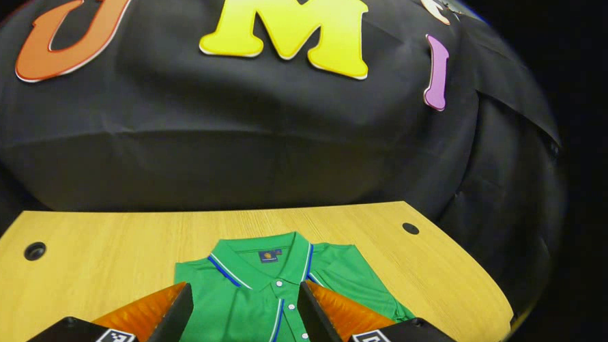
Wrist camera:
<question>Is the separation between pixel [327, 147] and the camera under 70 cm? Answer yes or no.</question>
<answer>yes</answer>
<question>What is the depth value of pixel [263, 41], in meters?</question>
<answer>0.327</answer>
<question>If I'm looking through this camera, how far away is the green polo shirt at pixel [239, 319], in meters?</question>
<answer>0.172</answer>
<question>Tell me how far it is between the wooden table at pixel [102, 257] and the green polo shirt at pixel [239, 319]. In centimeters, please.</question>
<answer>22.6</answer>
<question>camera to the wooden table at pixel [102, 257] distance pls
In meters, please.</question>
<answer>0.186</answer>
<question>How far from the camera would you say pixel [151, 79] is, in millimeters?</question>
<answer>266</answer>
